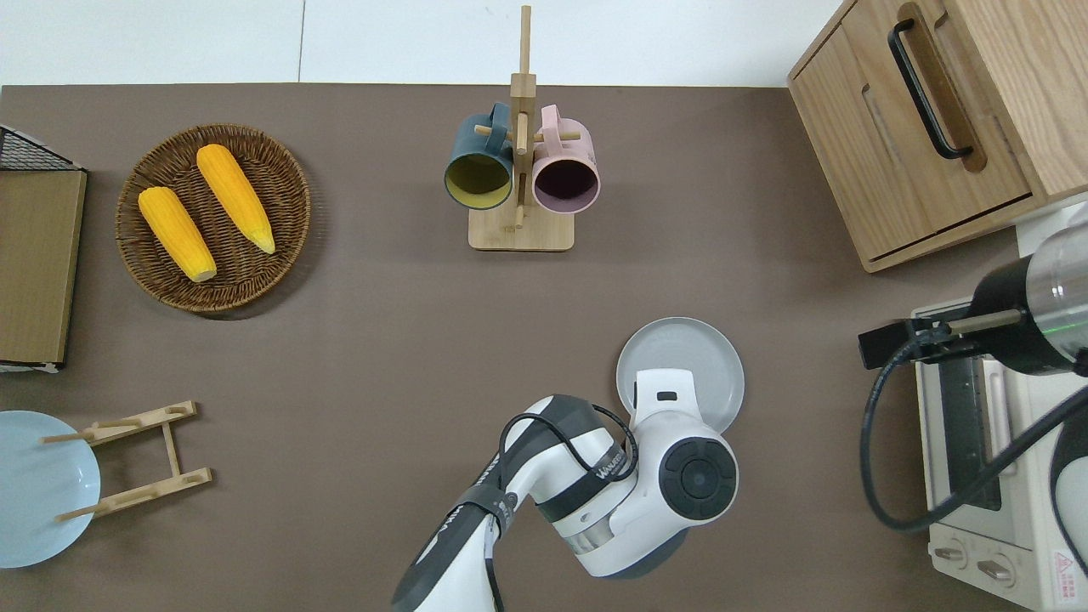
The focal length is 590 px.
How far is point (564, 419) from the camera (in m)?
0.54
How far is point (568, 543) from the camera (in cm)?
54.9
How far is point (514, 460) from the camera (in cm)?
51.1
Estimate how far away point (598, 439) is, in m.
0.55
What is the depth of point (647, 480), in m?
0.51
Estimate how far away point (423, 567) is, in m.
0.44
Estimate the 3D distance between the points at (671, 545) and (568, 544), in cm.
9.4
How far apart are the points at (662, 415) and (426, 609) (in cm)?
30.7
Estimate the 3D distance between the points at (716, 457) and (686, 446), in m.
0.03
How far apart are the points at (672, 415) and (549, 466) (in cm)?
15.9
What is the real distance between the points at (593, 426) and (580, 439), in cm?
2.3
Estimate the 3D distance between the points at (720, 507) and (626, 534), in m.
0.09
